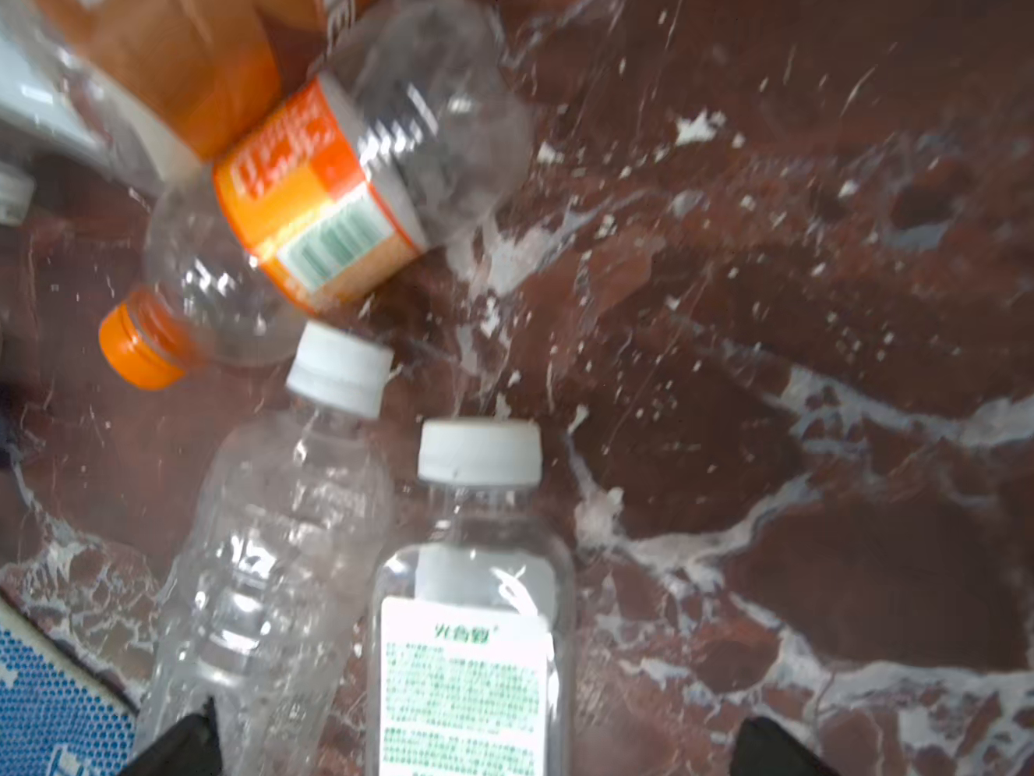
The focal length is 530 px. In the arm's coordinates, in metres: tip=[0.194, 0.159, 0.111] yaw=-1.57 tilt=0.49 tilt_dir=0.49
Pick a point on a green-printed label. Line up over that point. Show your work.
Green-printed label: pixel (470, 697)
Where the gripper would land: (516, 606)
Offset right in the picture ≈ -0.015 m
Offset up in the picture ≈ -0.028 m
Picture right, in the arm's axes = (cos(yaw), sin(yaw)) = (cos(-1.57), sin(-1.57)) = (0.001, -1.000)
Picture up, in the arm's axes = (-sin(yaw), cos(yaw)) = (1.000, 0.001)
Move = offset right × picture right + offset up × picture up = -0.015 × (0.001, -1.000) + (-0.028) × (1.000, 0.001) = (-0.028, 0.015) m
Goal = tip + move = (0.194, 0.159) + (-0.028, 0.015) = (0.166, 0.174) m
Distance to move = √((-0.028)² + 0.015²) = 0.032 m
Lined up before the move (within 0.02 m)? 0.032 ≥ 0.02, so no
